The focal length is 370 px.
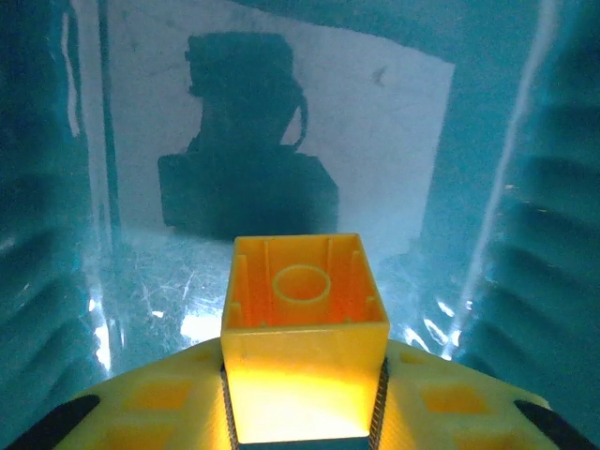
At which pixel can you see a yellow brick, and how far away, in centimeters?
(302, 309), 8.6 centimeters

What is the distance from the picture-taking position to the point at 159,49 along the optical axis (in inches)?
3.66

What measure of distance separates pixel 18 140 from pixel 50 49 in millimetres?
23

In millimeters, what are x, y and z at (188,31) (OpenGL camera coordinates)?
(-28, 49, -92)

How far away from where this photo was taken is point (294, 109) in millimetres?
104

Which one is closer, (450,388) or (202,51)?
(450,388)

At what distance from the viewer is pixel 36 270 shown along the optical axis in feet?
0.309

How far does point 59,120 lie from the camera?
0.092m

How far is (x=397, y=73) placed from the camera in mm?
104

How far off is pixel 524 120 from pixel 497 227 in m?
0.035

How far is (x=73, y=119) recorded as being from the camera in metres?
0.094

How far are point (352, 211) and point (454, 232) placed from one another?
0.124 ft

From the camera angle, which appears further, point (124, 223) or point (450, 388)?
point (124, 223)

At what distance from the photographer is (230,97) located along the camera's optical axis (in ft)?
0.328

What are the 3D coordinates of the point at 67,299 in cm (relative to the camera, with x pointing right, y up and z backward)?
(-6.9, -2.2, -10.7)

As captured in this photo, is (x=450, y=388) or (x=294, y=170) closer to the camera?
(x=450, y=388)

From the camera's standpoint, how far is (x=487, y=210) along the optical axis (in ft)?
0.404

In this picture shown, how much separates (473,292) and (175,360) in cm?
10.7
